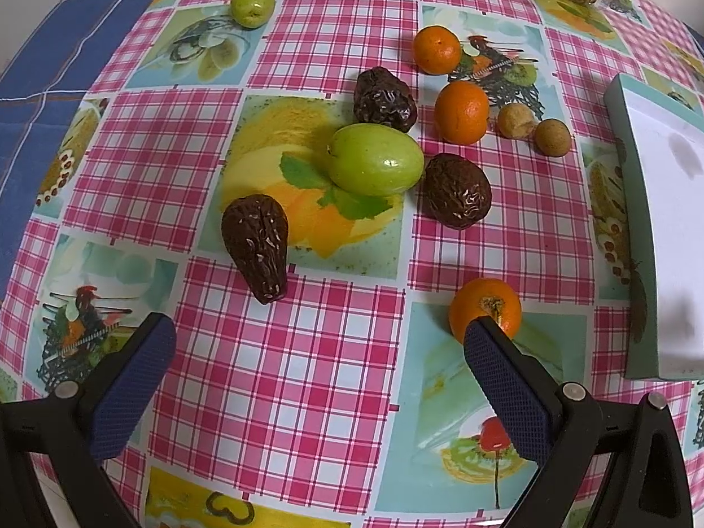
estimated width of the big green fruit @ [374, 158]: 5.0 centimeters
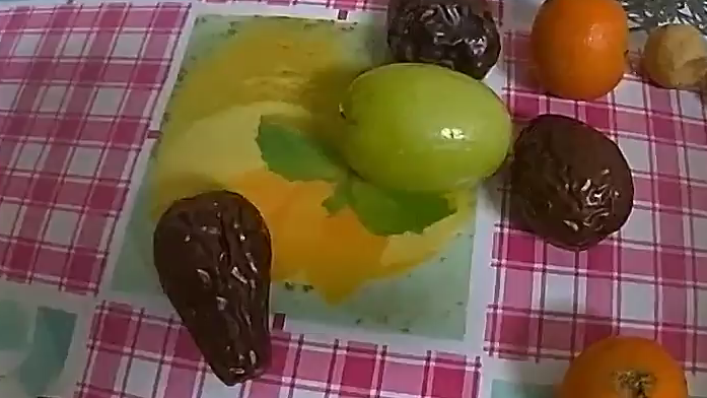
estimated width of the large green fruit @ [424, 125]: 5.1 centimeters
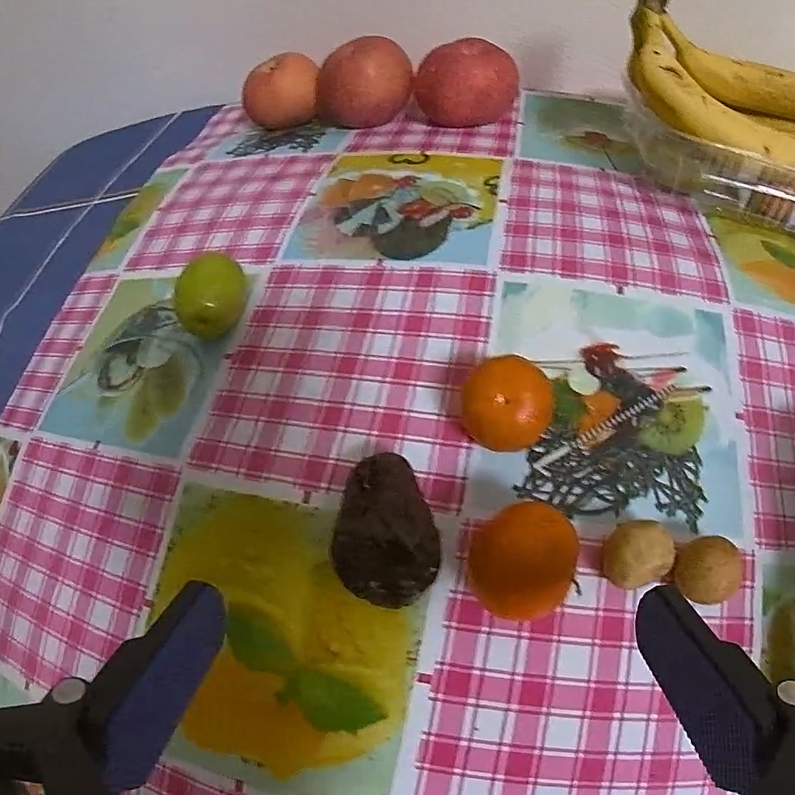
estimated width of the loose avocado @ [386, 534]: 3.7 centimeters
